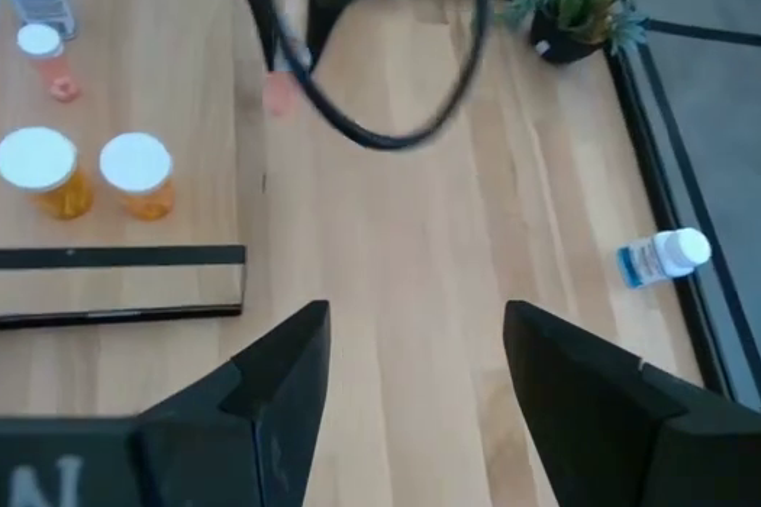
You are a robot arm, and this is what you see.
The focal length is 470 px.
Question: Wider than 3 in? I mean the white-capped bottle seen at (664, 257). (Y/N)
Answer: N

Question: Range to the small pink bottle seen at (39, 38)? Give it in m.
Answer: roughly 0.334 m

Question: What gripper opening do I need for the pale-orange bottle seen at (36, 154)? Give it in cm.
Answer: roughly 4.3 cm

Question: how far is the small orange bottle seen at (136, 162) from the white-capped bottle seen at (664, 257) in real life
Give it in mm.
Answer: roughly 513 mm

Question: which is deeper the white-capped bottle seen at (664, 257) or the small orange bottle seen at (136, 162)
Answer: the white-capped bottle

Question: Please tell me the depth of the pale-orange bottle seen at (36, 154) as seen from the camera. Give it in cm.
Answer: roughly 30.2 cm

